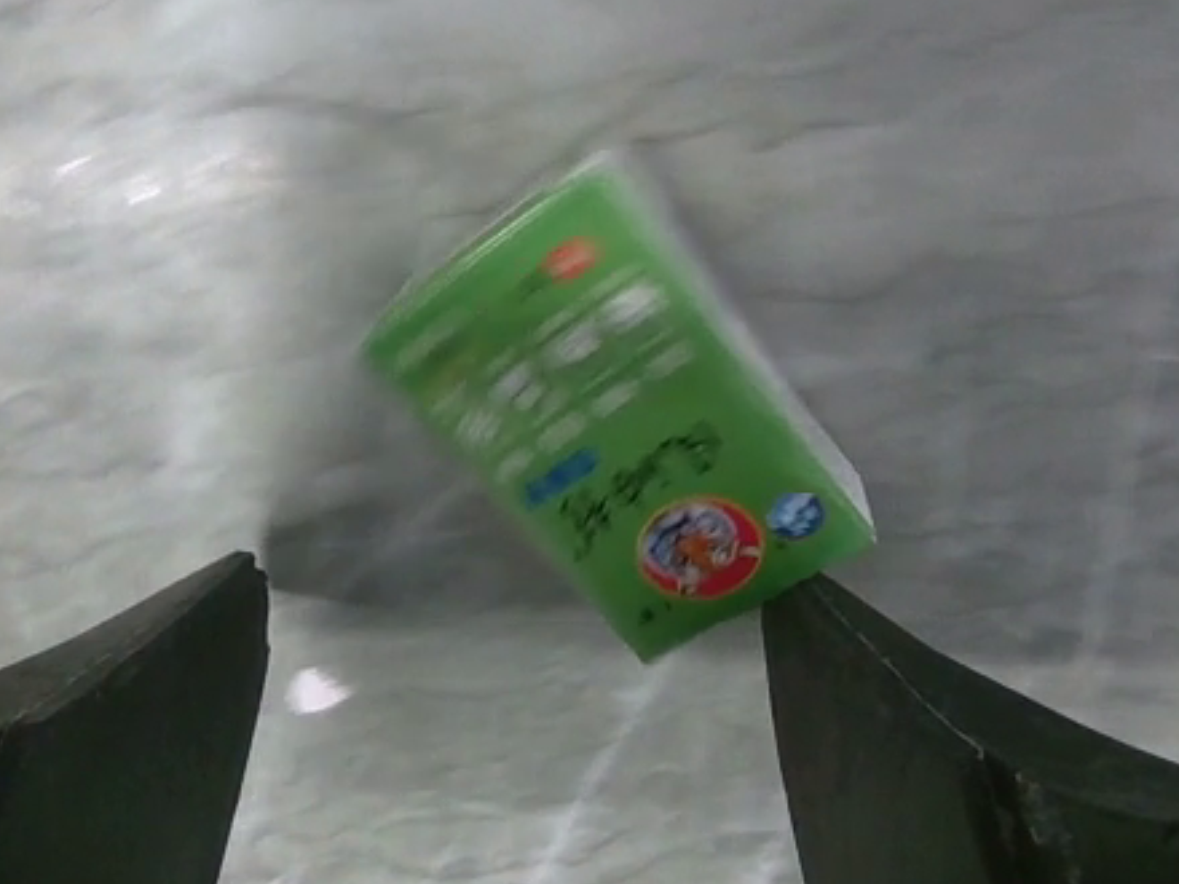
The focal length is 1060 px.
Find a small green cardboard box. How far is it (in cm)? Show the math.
Position in the image: (612, 397)
Opposite edges: (482, 233), (747, 610)
Size in pixels = sqrt((747 - 482)**2 + (610 - 233)**2) = 461 px
Physical size ~ 5.5 cm
Distance = focal length * physical size / size in pixels = 1060 * 5.5 / 461 = 12.6 cm
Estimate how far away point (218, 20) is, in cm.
11.5
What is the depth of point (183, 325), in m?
0.135
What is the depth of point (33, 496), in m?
0.150
